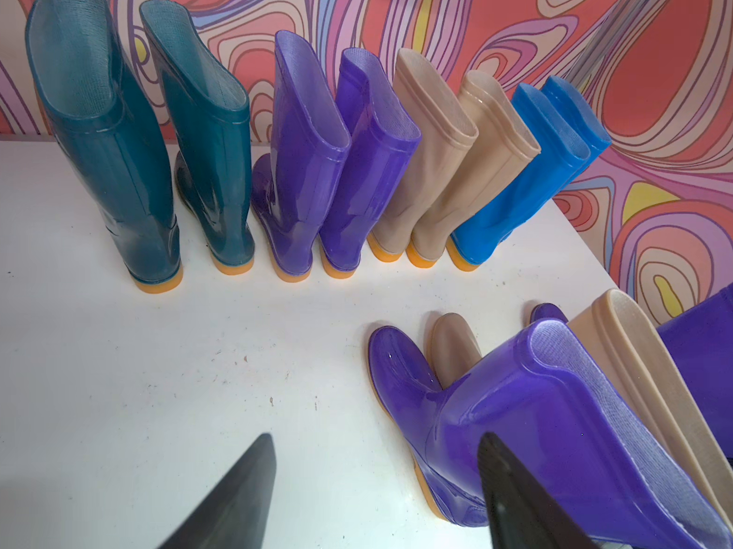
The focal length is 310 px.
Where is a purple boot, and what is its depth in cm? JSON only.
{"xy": [295, 175], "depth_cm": 31.6}
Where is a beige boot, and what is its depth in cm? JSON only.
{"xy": [423, 91], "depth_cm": 36.9}
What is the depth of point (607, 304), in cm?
26.4
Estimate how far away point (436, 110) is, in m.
0.359
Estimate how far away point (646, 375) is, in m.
0.236
